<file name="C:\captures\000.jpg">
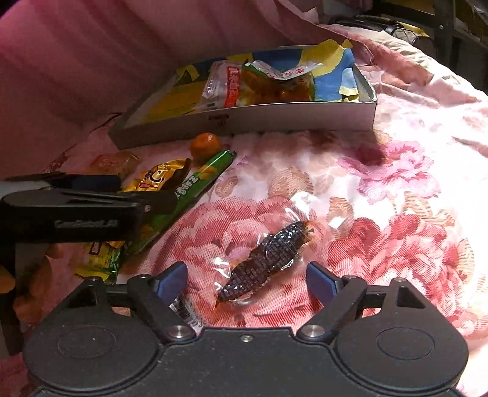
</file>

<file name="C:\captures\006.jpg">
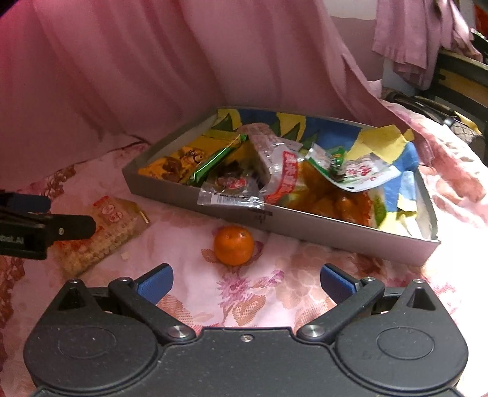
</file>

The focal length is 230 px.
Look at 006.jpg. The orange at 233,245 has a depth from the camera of 184 millimetres.
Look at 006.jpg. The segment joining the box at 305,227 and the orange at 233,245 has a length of 63 millimetres.
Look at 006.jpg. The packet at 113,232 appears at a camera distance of 195 millimetres.
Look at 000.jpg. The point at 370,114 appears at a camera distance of 195 millimetres.
